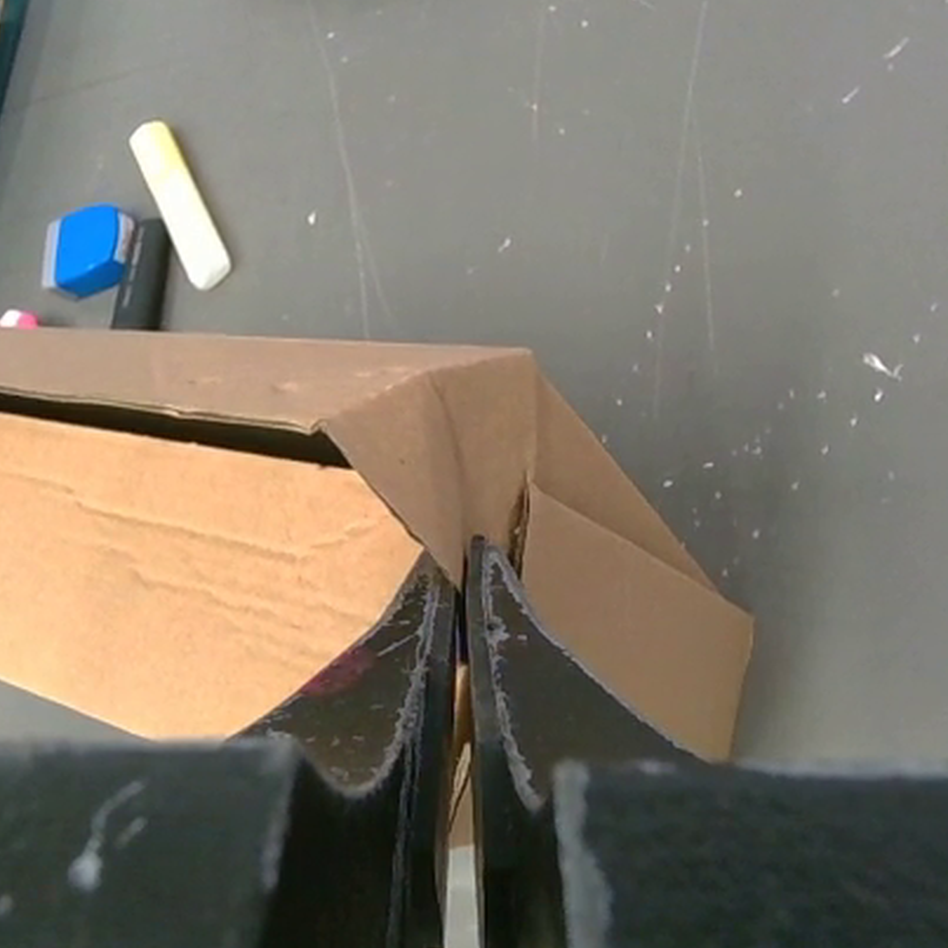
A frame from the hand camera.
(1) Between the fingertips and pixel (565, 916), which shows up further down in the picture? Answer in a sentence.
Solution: Pixel (565, 916) is further down in the picture.
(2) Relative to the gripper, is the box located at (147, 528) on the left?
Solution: Yep.
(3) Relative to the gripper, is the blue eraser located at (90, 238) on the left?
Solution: Yep.
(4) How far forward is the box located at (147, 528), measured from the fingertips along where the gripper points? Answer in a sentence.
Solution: Looking down the gripper's axis, the fingertips are behind the box located at (147, 528) by 3.5 cm.
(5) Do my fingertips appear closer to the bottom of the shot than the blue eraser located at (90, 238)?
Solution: Yep.
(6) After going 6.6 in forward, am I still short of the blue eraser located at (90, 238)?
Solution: Yep.
